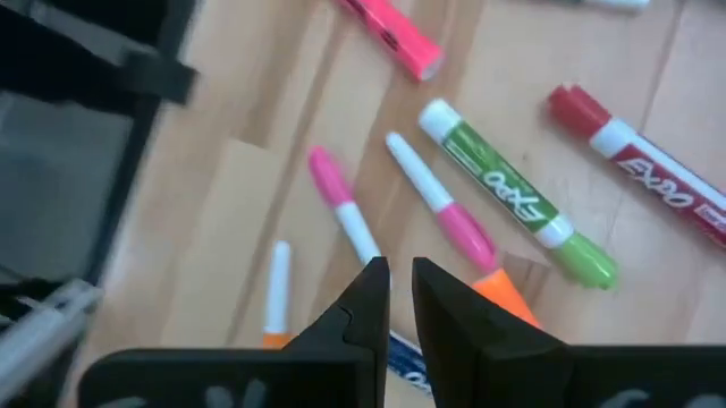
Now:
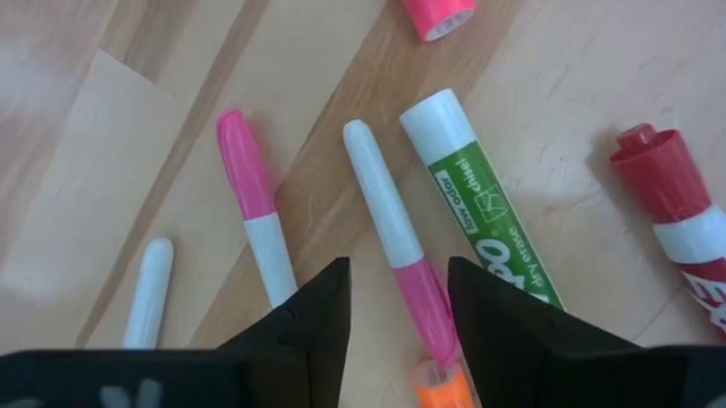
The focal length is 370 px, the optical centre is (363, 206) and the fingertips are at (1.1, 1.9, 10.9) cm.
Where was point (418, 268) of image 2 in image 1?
[451, 209]
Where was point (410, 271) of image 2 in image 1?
[446, 213]
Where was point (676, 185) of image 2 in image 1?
[589, 112]
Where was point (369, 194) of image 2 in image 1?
[409, 172]
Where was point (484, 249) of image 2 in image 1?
[489, 180]
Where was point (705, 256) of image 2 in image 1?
[620, 146]
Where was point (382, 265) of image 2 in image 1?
[428, 214]
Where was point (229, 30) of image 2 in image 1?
[305, 105]
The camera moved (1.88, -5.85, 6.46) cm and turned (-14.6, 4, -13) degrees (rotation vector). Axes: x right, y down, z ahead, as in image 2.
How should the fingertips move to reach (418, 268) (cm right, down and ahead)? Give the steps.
In image 1: (451, 209)
Lens distortion: small
With the camera's turn undone = (451, 209) rotated by (14.6, -4, 13) degrees = (434, 132)
Parallax in y = 132 − 268 = -136 px
Pixels from centre = 132 − 206 = -74 px
Depth = (focal length × move down − pixels from centre × move ahead) / parallax = (370 × (-5.85) − (-74) × 6.46) / (-136) = (-2164.5 − (-478.04)) / (-136) = -1686.46 / (-136) = 12.4 cm
Right of the camera = (x − centre x) × depth / focal length = (418 − 363) × 12.4 / 370 = 1.8 cm
Down from the camera = (y − centre y) × depth / focal length = (268 − 206) × 12.4 / 370 = 2.1 cm
From the fingertips = (right, down, depth) − fingertips = (1.8, 2.1, 12.4) − (1.1, 1.9, 10.9) = (0.7, 0.2, 1.5) cm
Would the fingertips close on that exact spot? maybe
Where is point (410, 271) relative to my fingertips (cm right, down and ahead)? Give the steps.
In image 1: (446, 213)
Lens distortion: small
With the camera's turn undone = (446, 213) rotated by (14.6, -4, 13) degrees = (428, 134)
Parallax in y = 134 − 271 = -137 px
Pixels from centre = 134 − 206 = -72 px
Depth = (focal length × move down − pixels from centre × move ahead) / parallax = (370 × (-5.85) − (-72) × 6.46) / (-137) = (-2164.5 − (-465.12)) / (-137) = -1699.38 / (-137) = 12.4 cm
Right of the camera = (x − centre x) × depth / focal length = (410 − 363) × 12.4 / 370 = 1.6 cm
Down from the camera = (y − centre y) × depth / focal length = (271 − 206) × 12.4 / 370 = 2.2 cm
From the fingertips = (right, down, depth) − fingertips = (1.6, 2.2, 12.4) − (1.1, 1.9, 10.9) = (0.5, 0.3, 1.5) cm
Would the fingertips close on that exact spot? maybe
